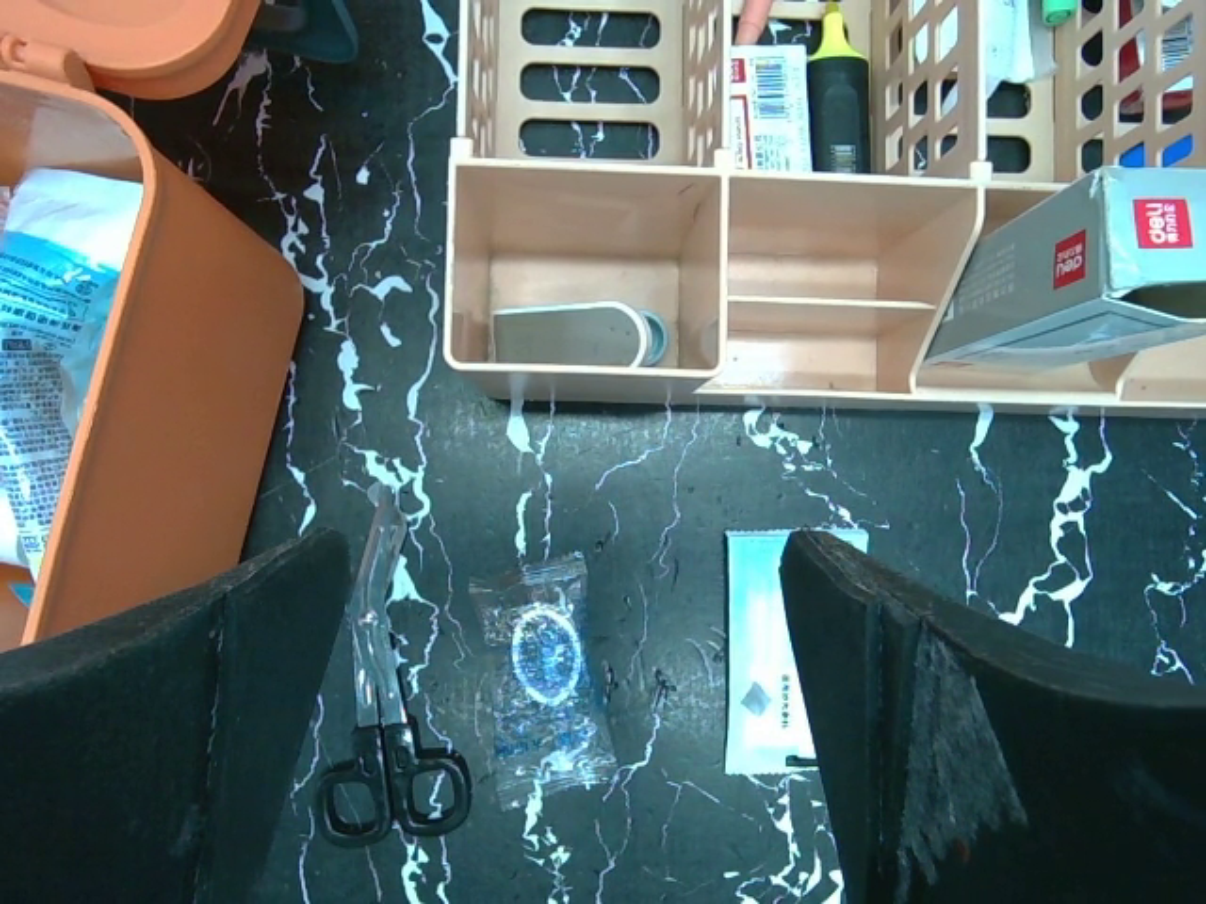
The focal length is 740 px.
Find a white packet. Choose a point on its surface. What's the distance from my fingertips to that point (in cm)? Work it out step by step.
Where the fingertips would meet: pixel (564, 542), depth ≈ 14.9 cm
White packet: pixel (767, 739), depth ≈ 30.7 cm
Ahead = object depth − fingertip depth = 30.7 − 14.9 = 15.8 cm
Right of the fingertips ≈ 7.6 cm
Down from the fingertips ≈ 10.0 cm
Straight-line distance = √(ahead² + right² + down²) = √(15.8² + 7.6² + 10.0²) = 20.2 cm
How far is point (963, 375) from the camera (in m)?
0.280
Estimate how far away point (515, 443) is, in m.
0.308
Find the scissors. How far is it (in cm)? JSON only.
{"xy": [387, 761], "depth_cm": 30.2}
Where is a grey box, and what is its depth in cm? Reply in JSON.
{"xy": [1095, 274], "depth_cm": 17.9}
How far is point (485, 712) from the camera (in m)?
0.305
